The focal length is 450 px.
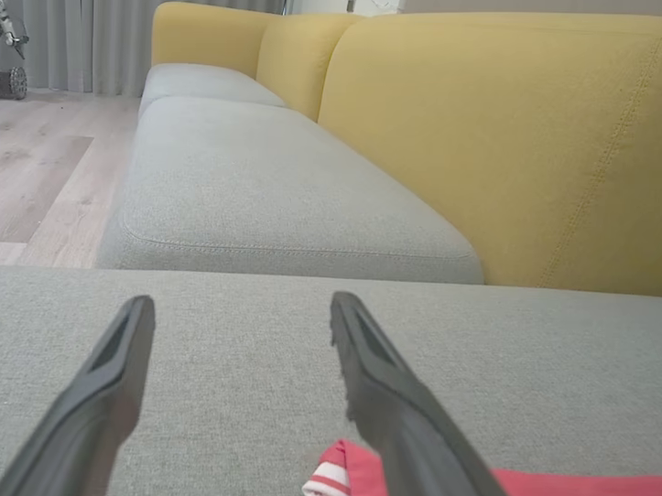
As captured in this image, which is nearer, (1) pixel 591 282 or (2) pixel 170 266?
(2) pixel 170 266

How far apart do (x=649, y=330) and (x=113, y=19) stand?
143.49 inches

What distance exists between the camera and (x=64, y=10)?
2.929m

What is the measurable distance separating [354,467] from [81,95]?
3602mm

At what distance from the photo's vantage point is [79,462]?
5.6 centimetres

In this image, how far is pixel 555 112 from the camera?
691 millimetres

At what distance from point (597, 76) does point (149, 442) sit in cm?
69.0

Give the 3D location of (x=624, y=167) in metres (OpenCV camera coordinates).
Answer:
(0.361, -0.100, 0.636)

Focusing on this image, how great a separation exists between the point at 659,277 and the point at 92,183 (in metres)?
1.607

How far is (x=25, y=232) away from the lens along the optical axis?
1117 mm

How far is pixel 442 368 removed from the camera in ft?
1.118

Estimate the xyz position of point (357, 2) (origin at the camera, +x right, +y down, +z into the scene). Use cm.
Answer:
(11.2, -111.9, 213.5)

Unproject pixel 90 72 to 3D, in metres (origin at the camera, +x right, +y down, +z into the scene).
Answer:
(-1.806, -1.346, 3.151)

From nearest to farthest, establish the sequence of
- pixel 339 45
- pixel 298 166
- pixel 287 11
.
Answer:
pixel 298 166 → pixel 339 45 → pixel 287 11

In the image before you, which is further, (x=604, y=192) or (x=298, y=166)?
(x=298, y=166)

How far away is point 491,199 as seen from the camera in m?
0.782

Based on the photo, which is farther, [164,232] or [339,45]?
[339,45]

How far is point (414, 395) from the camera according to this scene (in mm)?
78

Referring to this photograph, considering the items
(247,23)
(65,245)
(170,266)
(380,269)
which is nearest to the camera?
(170,266)

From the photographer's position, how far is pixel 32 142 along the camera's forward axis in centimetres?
185.2

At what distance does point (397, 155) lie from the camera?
1068 mm

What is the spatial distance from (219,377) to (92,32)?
11.948 ft

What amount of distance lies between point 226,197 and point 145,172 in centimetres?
18.5
